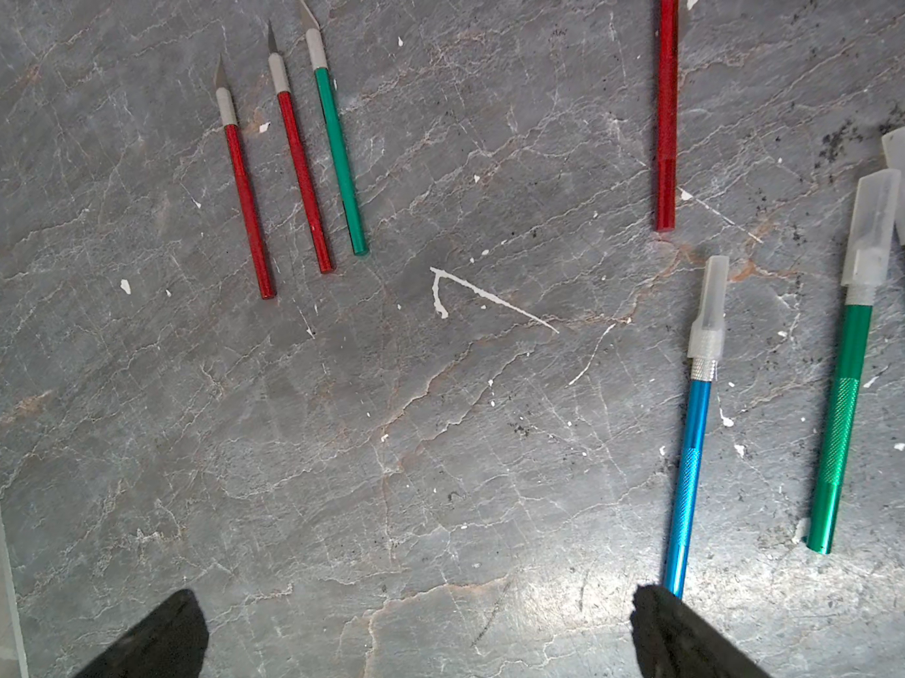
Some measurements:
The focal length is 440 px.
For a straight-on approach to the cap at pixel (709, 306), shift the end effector 121 millimeters right and 29 millimeters up.
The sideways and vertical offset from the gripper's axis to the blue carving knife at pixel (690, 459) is 116 millimeters right and 27 millimeters down.
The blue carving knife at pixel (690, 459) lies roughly 149 millimeters from the fingertips.
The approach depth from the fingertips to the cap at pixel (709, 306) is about 113 millimeters.
